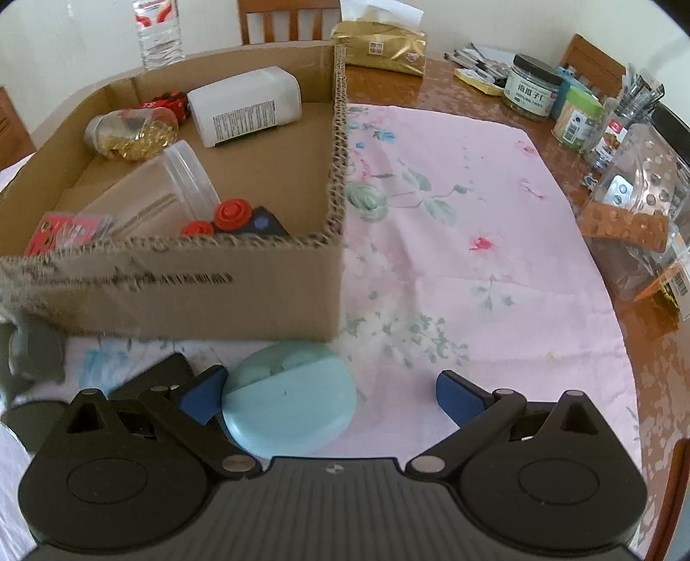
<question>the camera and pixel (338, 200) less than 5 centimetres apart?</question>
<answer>No.</answer>
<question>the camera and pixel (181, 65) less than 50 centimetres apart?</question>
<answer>Yes.</answer>
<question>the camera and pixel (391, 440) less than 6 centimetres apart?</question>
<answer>No.</answer>
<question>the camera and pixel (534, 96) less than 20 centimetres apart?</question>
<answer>No.</answer>
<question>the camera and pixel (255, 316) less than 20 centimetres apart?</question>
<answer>Yes.</answer>
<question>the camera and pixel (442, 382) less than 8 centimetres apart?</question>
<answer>No.</answer>
